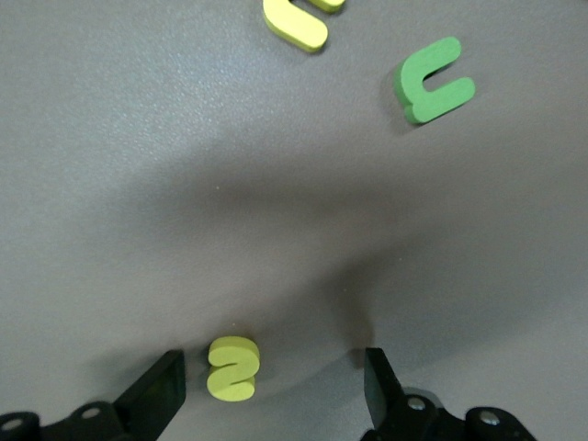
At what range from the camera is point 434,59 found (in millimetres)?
121

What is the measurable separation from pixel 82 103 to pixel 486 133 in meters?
0.145

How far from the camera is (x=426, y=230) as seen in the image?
13.9 centimetres

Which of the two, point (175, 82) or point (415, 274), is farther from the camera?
point (415, 274)

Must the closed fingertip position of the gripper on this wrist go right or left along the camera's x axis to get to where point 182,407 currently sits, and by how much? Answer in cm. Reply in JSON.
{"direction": "left", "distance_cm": 3.7}

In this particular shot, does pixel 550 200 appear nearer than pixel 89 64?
No

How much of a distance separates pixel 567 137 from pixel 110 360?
0.198 metres

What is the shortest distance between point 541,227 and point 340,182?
86 millimetres

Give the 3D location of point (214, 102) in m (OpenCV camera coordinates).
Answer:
(-0.028, -0.042, 0.122)

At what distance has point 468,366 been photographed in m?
0.154

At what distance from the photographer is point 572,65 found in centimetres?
13.2

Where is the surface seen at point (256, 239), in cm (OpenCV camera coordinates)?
(-1.5, 0.6, 13.4)

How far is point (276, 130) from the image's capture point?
0.126 metres

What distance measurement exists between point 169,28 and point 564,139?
15.1cm

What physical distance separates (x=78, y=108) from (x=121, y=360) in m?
0.095

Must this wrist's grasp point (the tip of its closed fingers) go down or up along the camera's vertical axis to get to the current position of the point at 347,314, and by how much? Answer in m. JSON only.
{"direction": "up", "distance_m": 0.026}

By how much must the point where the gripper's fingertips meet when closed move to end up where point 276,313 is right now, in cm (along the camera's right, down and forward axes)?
(0.2, -2.7, -2.4)

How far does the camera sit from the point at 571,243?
0.482 feet

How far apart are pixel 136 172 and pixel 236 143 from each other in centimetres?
3.7

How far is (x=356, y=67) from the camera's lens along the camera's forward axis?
0.124 m

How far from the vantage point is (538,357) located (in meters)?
0.157

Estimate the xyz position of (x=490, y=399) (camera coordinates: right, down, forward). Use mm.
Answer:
(87, 79, 159)

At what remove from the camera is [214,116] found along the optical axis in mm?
123

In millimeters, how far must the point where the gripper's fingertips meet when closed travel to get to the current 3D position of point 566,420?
139
